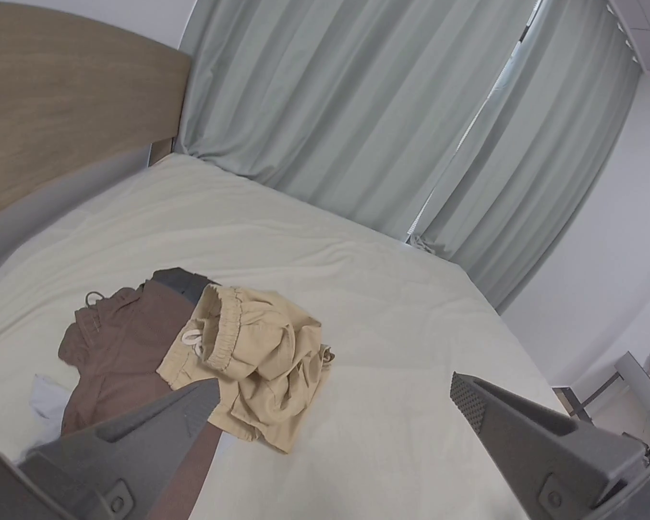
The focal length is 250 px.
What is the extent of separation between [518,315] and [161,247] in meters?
2.573

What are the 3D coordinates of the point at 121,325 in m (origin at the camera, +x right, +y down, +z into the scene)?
(-0.319, 0.104, 0.317)

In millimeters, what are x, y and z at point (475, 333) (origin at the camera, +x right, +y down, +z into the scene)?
(641, 318, 939)

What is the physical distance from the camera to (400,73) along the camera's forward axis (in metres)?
1.003

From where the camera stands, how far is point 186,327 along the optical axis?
361 millimetres

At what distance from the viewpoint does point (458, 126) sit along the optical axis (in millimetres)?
1159

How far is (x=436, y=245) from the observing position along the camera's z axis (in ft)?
5.183

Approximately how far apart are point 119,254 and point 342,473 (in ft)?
2.054

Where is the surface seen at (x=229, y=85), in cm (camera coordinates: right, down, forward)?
(-44.6, -80.4, 95.9)

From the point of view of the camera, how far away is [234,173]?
118.6 cm

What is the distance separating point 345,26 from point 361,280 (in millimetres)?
1126

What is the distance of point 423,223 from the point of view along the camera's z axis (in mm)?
1511

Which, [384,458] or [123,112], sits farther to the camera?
[123,112]

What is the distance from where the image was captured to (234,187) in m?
1.051

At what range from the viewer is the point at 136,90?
0.593 m

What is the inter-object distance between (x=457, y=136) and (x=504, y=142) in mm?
318

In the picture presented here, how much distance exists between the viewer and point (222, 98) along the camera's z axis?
98.6cm

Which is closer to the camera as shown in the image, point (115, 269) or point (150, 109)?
point (115, 269)

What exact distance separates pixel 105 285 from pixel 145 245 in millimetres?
168

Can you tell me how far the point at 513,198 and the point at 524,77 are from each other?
0.798 metres

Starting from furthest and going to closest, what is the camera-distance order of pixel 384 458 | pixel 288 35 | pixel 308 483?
pixel 288 35 > pixel 384 458 > pixel 308 483

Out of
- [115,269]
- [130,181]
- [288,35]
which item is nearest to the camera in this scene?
[115,269]

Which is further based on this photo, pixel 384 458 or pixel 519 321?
pixel 519 321
